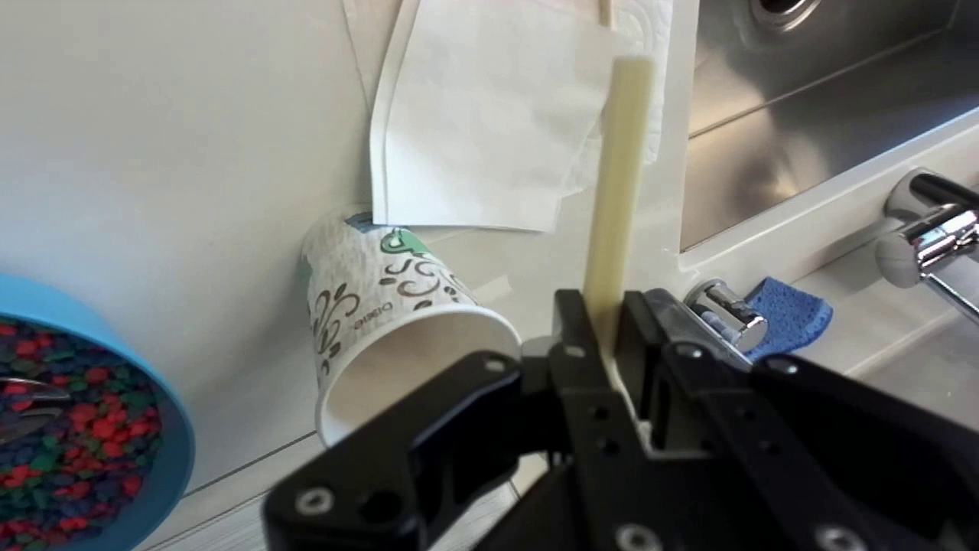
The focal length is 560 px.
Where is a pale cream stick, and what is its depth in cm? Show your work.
Position in the image: (627, 105)
Opposite edges: (592, 217), (631, 221)
Span in pixels = sqrt((631 - 592)^2 + (221 - 217)^2) = 39 px
Actual span ≈ 1.0 cm
Depth = focal length * actual span / span in pixels = 560 * 1.0 / 39 = 14.4 cm
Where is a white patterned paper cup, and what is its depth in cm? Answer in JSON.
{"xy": [399, 318], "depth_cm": 20.5}
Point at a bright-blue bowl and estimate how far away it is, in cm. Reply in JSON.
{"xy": [35, 303], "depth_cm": 20.9}
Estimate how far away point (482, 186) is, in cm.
31.8
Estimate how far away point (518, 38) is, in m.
0.281
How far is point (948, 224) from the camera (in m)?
0.475
